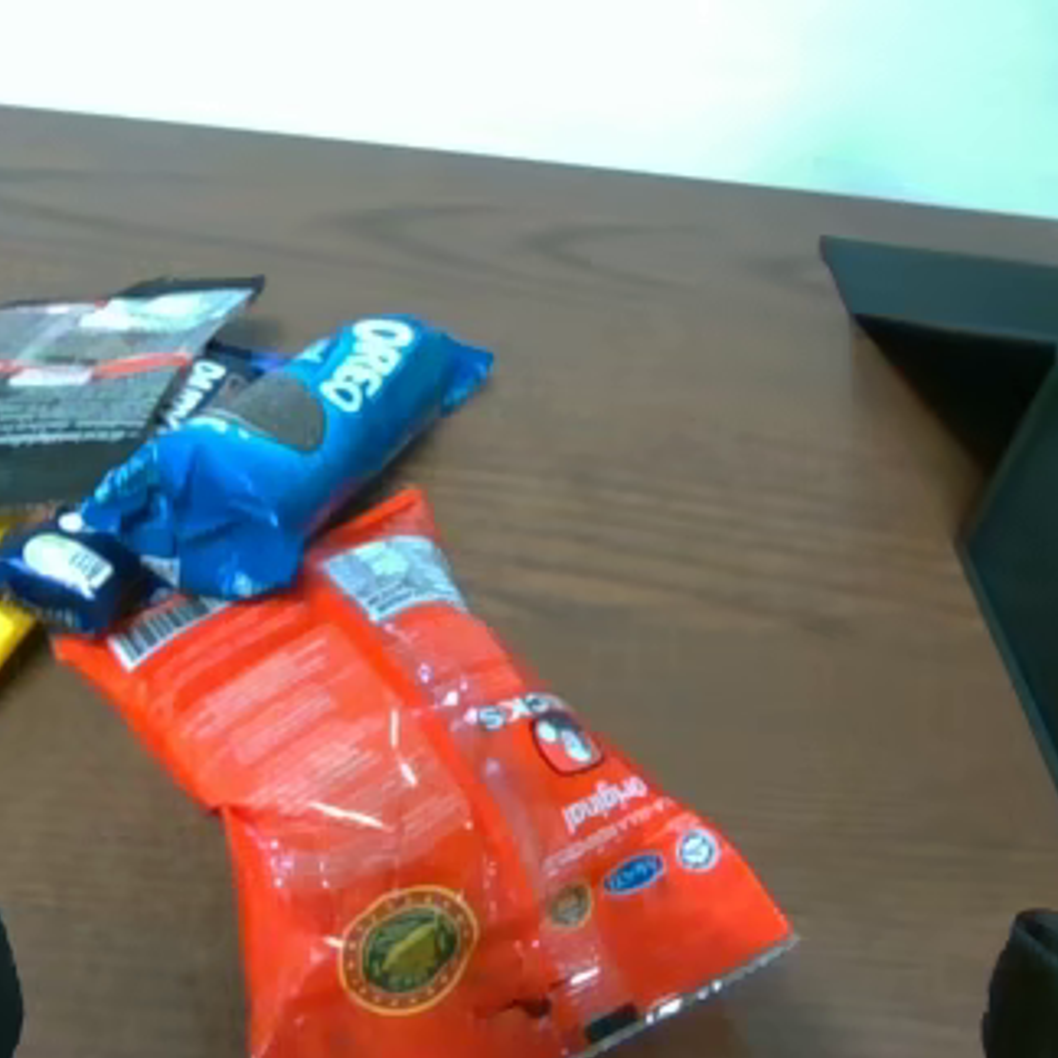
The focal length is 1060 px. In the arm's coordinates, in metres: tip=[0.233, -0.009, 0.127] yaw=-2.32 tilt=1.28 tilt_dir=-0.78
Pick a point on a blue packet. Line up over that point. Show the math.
Blue packet: pixel (236, 484)
Going straight down, the gripper lands: below the picture
Gap right in the picture ≈ -0.054 m
Gap up in the picture ≈ 0.153 m
Picture right, in the arm's axes = (cos(yaw), sin(yaw)) = (cos(-2.32), sin(-2.32)) = (-0.681, -0.732)
Picture up, in the arm's axes = (-sin(yaw), cos(yaw)) = (0.732, -0.681)
Move = gap right × picture right + gap up × picture up = -0.054 × (-0.681, -0.732) + 0.153 × (0.732, -0.681) = (0.149, -0.065) m
New position = tip + move = (0.233, -0.009) + (0.149, -0.065) = (0.382, -0.074) m
Length of the move = √(0.149² + (-0.065)²) = 0.163 m
Lined up to begin with (within 0.02 m)? 0.163 ≥ 0.02, so no
